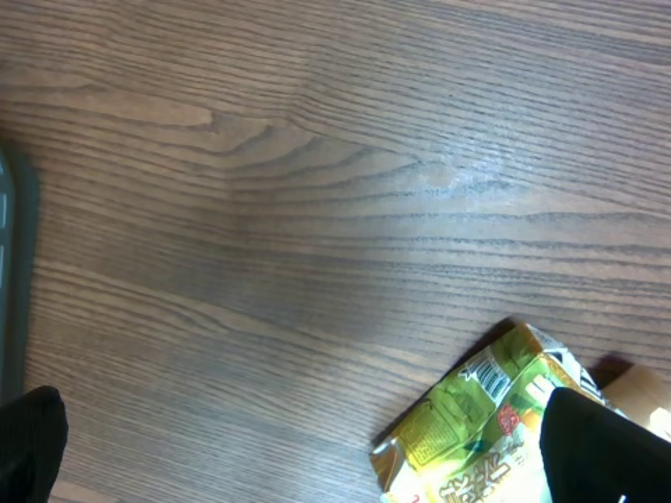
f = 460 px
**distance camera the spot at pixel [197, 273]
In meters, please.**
Around 0.296m.

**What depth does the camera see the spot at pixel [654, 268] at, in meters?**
Around 0.292m.

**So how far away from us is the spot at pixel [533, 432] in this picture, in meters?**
Around 0.093m.

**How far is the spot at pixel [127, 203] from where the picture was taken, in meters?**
Around 0.292m.

